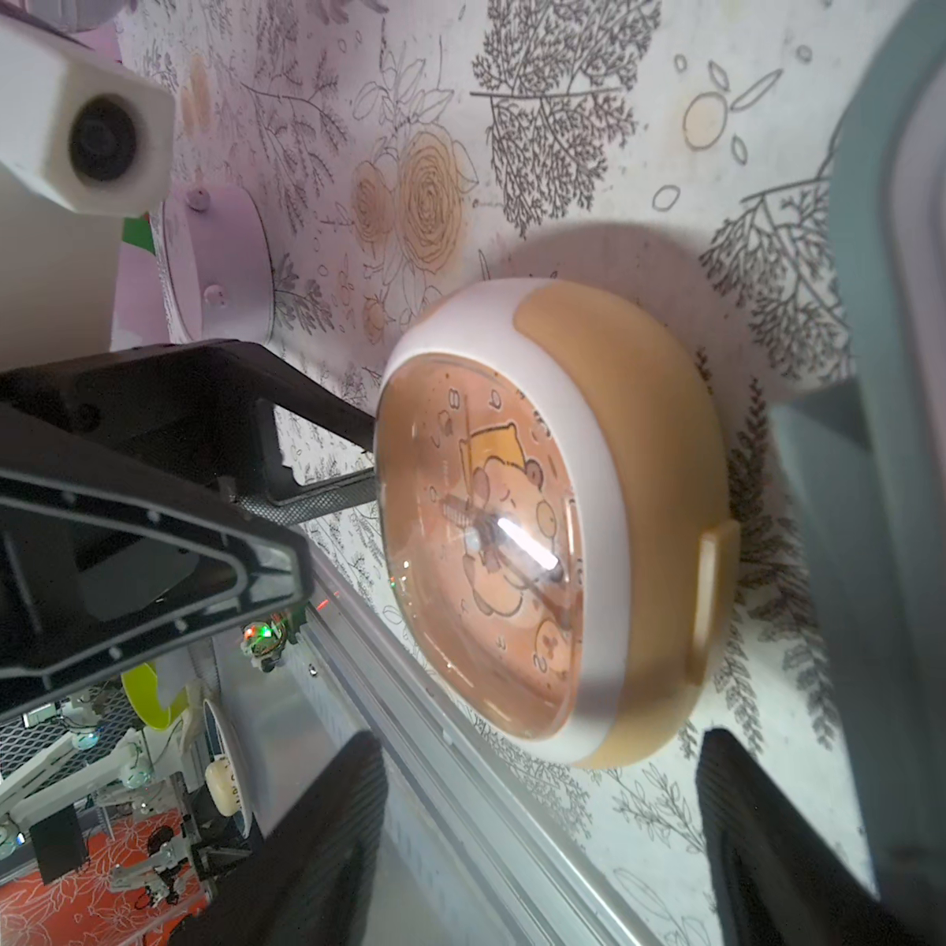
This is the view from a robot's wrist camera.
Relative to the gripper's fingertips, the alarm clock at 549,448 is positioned 0.0 cm to the right, 4.9 cm up and 2.1 cm forward.
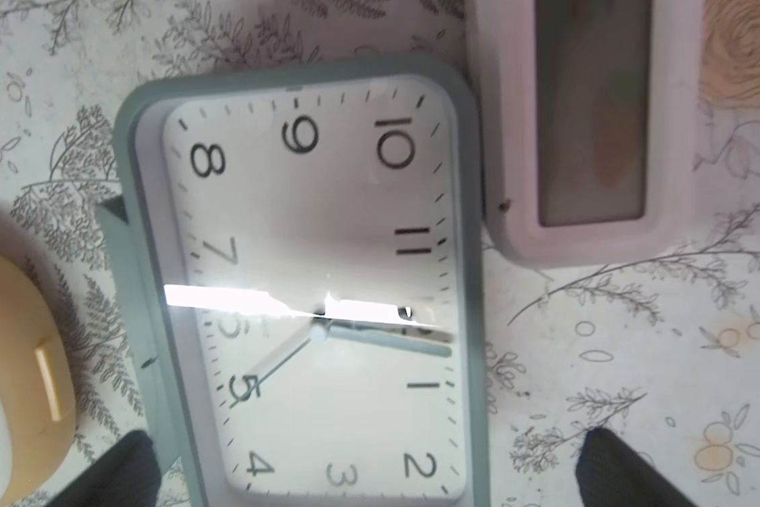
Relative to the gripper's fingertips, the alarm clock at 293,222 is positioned 2.4 cm to the left, 2.2 cm up and 5.7 cm forward.
